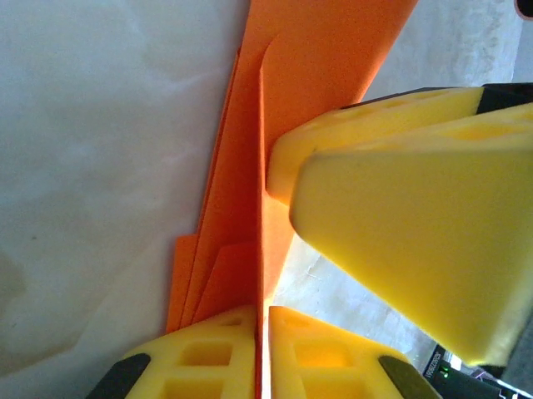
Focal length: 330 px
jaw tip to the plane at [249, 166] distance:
45 mm.
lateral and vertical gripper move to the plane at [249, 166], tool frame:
4 mm left; 43 mm up.
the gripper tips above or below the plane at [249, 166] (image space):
Below.
